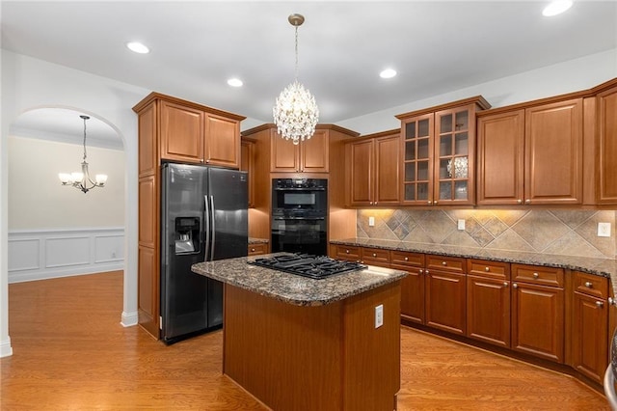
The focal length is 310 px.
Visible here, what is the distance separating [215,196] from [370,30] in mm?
2198

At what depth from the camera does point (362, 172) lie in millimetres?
4348

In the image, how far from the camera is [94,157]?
6.27 meters

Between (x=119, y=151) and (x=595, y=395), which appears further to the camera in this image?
(x=119, y=151)

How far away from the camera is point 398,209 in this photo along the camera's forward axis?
13.9 ft

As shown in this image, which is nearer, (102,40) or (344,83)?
(102,40)

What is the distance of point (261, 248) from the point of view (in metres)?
4.20

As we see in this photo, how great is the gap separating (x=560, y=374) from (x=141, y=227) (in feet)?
14.0

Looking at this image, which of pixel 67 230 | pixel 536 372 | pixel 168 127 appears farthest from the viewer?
pixel 67 230

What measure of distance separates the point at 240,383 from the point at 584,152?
3409 mm

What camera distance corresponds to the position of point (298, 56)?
2914mm

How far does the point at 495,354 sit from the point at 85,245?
22.9 ft

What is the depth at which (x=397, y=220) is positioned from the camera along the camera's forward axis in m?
4.25

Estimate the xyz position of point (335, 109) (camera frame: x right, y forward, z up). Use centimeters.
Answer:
(40, 446, 138)

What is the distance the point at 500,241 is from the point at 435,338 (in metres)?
1.26

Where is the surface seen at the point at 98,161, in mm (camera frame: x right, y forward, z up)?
(-4289, 6316, 897)

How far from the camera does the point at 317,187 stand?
4.22 metres

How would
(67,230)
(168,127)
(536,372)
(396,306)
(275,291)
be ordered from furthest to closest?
(67,230) → (168,127) → (536,372) → (396,306) → (275,291)

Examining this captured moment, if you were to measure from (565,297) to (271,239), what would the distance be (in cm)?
314

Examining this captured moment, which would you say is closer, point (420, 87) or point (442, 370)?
point (442, 370)

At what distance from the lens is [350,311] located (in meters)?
1.68

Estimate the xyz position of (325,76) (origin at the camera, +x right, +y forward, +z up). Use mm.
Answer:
(184, 3369, 1404)

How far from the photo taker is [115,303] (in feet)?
14.1
